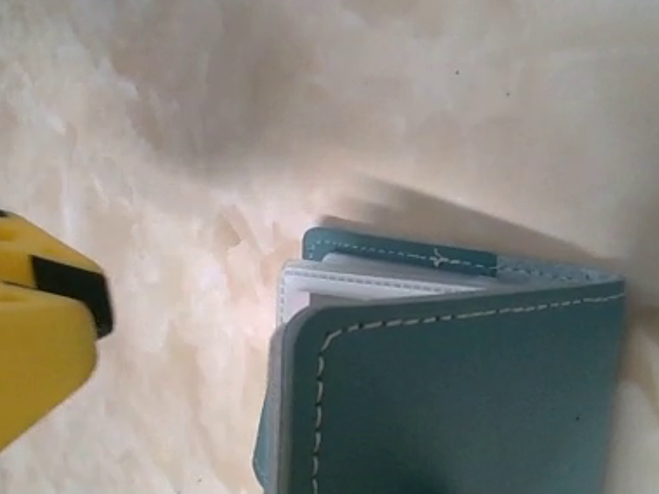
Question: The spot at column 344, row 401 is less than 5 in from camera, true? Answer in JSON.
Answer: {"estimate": true}

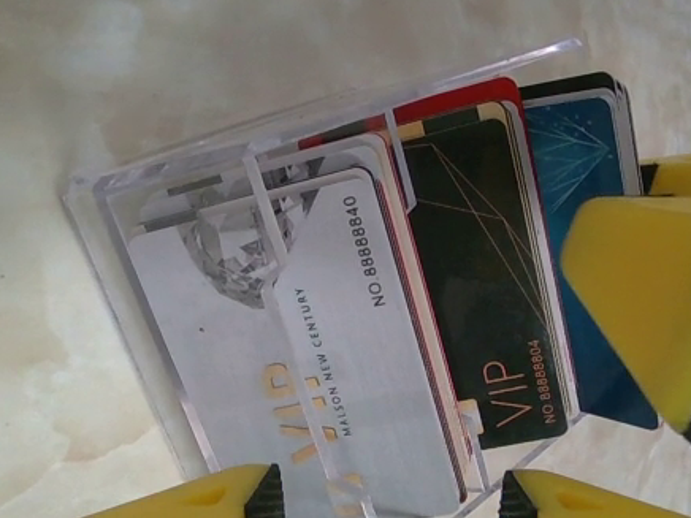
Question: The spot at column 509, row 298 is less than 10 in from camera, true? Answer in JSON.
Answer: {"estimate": true}

